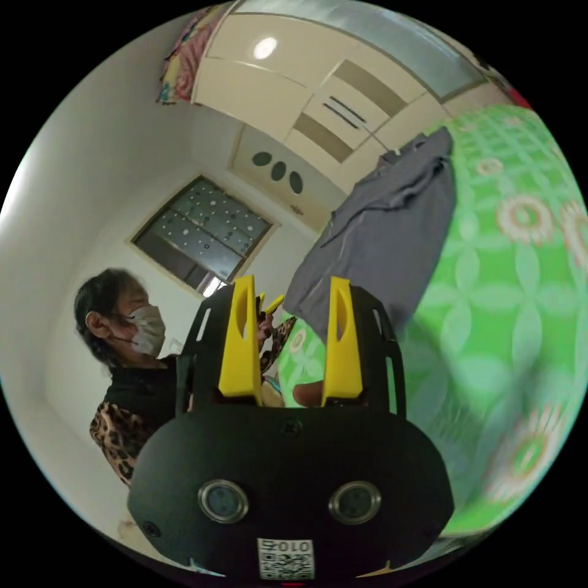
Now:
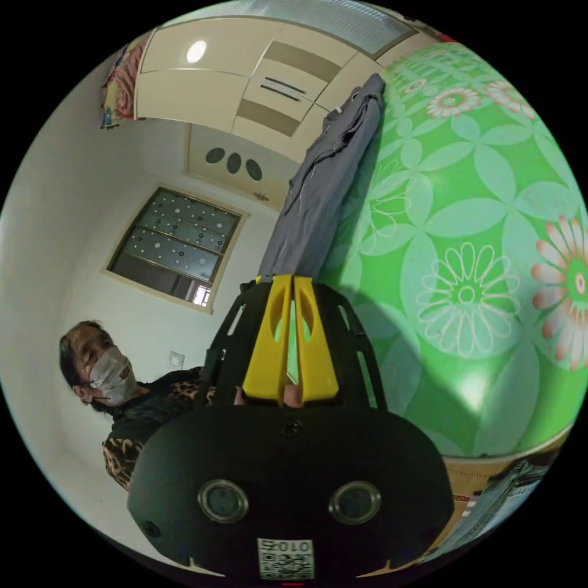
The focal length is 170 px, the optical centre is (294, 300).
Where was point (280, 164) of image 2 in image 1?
[324, 186]
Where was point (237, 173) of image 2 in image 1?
[279, 182]
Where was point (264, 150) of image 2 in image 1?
[311, 169]
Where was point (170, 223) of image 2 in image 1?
[203, 213]
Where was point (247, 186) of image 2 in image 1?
[286, 196]
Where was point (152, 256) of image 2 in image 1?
[178, 242]
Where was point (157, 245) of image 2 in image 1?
[185, 232]
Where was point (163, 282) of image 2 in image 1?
[180, 268]
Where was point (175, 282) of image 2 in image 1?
[191, 270]
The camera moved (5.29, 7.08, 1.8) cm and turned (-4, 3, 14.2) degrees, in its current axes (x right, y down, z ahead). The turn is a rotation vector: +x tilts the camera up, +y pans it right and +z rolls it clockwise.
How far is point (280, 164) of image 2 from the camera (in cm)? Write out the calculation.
Match in image 1: (324, 186)
Lens distortion: too large to triangulate
Depth by eye ≈ 161.9 cm
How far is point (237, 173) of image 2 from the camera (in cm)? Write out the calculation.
Match in image 1: (279, 182)
Lens distortion: too large to triangulate
Depth by eye ≈ 181.3 cm
